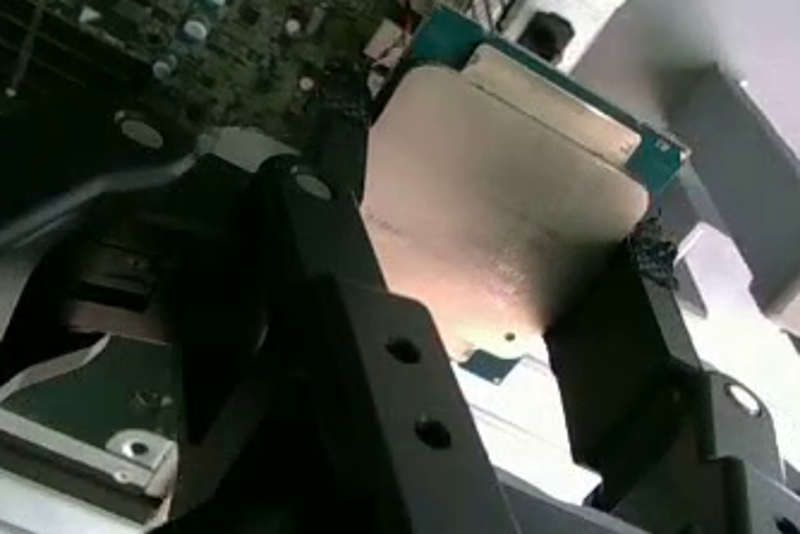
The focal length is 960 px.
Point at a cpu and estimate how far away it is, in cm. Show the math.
Location: (508, 187)
Edge pixels: (370, 134), (601, 267)
Size in the image = sqrt((601 - 370)^2 + (267 - 134)^2) = 267 px
Actual size ≈ 4.1 cm
Depth = focal length * actual size / size in the image = 960 * 4.1 / 267 = 14.7 cm
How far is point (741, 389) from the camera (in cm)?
12.1
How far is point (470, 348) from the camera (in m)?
0.156
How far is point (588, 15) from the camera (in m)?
0.191
